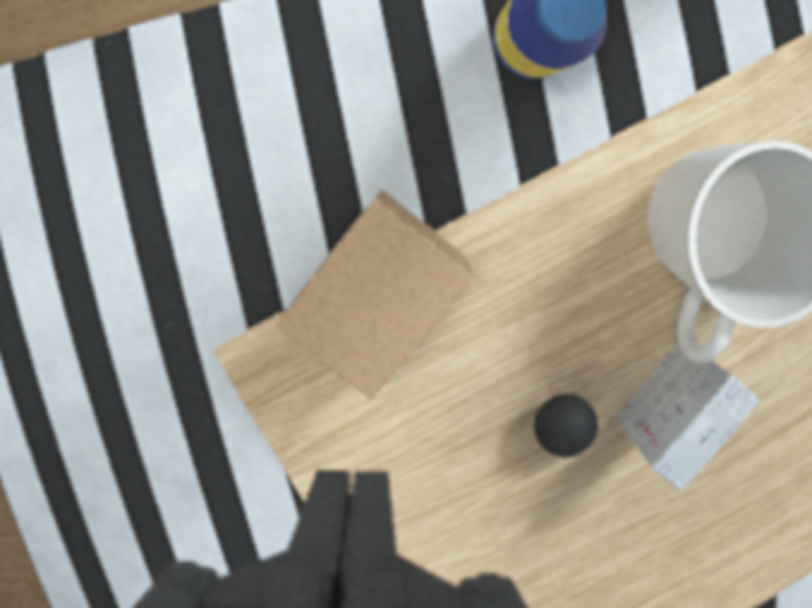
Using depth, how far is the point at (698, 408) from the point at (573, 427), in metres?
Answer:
0.076
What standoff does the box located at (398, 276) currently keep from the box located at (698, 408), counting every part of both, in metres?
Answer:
0.141
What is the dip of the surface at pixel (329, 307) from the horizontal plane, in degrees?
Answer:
0
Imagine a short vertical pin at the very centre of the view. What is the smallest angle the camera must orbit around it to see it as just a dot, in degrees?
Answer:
13
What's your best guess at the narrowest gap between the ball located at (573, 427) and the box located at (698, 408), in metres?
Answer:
0.016
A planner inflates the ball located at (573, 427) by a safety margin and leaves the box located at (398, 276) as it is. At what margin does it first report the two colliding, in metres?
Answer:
0.092
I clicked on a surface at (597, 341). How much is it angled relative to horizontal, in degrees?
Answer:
0
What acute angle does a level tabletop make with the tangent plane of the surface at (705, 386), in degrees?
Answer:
89
